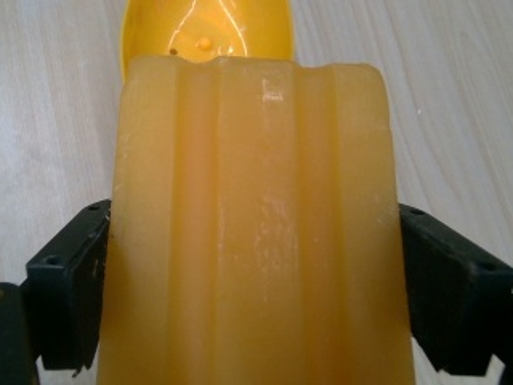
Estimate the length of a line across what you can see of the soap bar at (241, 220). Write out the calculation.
True size ≈ 6.5 cm
Endpoints: (113, 220), (398, 220)
Size in pixels = 398 - 113 = 285 px
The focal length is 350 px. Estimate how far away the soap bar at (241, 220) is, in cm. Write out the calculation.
Depth = focal length * true size / size in pixels = 350 * 6.5 / 285 = 8.0 cm
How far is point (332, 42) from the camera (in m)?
0.225
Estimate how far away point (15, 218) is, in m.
0.187
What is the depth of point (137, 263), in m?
0.076
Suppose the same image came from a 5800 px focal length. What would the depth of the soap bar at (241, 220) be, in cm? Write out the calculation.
Depth = focal length * true size / size in pixels = 5800 * 6.5 / 285 = 132.3 cm
